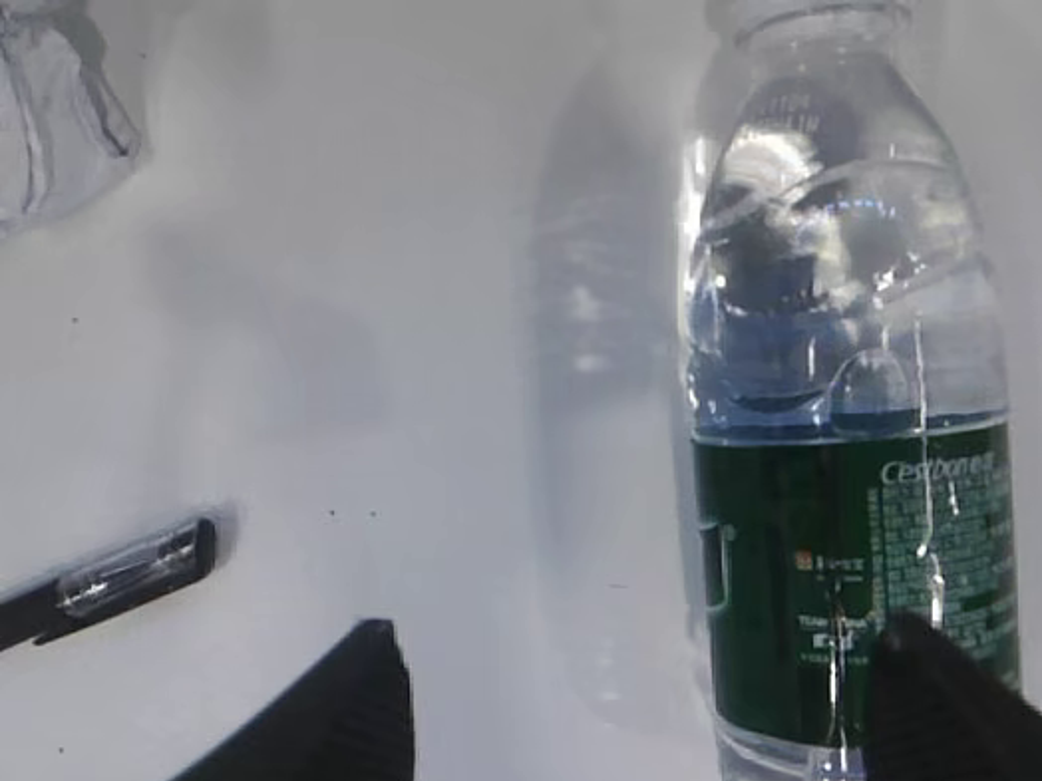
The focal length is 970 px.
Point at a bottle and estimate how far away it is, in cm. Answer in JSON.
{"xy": [846, 460], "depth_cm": 16.7}
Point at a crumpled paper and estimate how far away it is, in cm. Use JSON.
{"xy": [60, 98], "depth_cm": 20.6}
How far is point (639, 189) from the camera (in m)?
0.219
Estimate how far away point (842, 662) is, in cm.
17.1
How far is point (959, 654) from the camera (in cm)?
10.3
